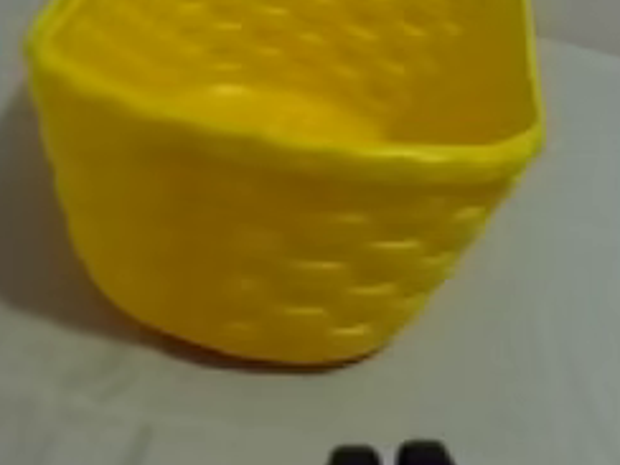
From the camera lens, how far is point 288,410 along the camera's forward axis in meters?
0.374

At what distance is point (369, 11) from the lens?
51.4 cm

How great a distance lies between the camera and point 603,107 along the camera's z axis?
614 mm

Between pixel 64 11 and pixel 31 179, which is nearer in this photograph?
pixel 64 11

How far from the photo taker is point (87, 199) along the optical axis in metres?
0.353

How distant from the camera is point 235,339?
373 millimetres

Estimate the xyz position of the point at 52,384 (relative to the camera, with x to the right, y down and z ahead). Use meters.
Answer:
(-0.098, 0.057, 0.363)

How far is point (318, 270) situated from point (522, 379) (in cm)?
11.6

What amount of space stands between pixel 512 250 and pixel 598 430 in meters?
0.117

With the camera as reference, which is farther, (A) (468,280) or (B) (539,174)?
(B) (539,174)

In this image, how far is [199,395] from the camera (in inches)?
14.63

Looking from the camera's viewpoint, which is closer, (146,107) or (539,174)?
(146,107)

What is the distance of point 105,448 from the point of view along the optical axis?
0.343 meters

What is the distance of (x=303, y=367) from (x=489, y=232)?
0.141 metres

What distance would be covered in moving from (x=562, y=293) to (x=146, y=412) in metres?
0.210

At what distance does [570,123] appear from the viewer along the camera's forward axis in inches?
23.23

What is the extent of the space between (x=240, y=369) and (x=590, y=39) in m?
0.420

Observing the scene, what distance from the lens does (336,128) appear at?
52.6 centimetres

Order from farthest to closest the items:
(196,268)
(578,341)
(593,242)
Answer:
(593,242), (578,341), (196,268)

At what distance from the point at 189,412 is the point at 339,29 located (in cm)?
24.5

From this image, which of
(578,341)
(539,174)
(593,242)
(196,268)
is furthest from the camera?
(539,174)

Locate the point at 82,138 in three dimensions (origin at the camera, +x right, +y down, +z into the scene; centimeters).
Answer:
(-7.9, -3.3, 33.4)

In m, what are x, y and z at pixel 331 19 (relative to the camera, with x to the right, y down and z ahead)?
(0.011, -0.114, 0.520)
